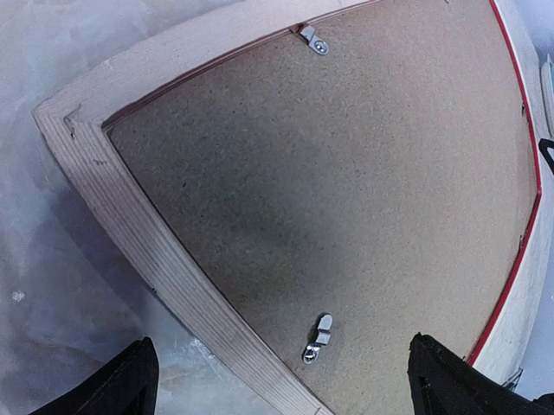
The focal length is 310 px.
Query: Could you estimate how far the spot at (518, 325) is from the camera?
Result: 390mm
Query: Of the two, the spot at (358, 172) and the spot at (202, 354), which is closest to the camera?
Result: The spot at (202, 354)
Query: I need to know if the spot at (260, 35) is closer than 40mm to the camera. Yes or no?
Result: No
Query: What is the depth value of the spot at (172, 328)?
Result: 103mm
